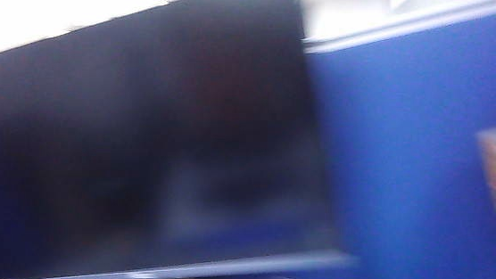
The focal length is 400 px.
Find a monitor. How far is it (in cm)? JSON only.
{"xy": [144, 144], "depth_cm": 55.0}
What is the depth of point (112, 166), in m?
0.57
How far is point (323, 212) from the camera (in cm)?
51.9
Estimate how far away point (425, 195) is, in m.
0.59
